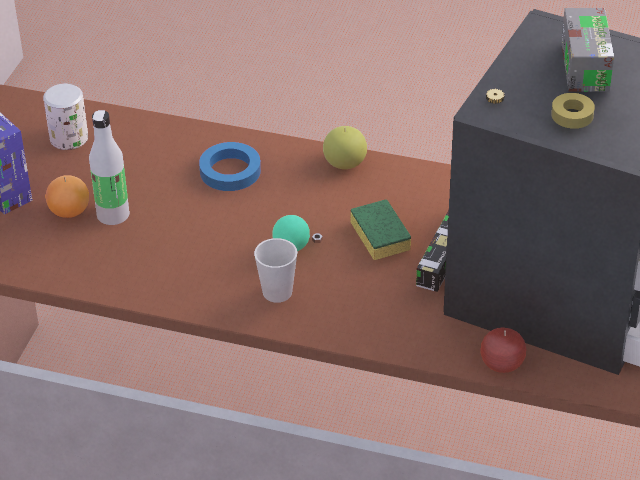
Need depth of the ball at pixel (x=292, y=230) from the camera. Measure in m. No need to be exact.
Roughly 3.0 meters from the viewpoint.

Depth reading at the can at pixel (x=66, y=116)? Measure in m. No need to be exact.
The camera is 3.2 meters from the can at pixel (x=66, y=116).

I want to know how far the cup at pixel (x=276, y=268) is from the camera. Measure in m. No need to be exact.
Roughly 2.9 meters.

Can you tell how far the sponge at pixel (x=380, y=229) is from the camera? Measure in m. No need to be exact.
The sponge at pixel (x=380, y=229) sits about 3.1 meters away.

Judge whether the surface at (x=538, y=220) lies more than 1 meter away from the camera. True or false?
true

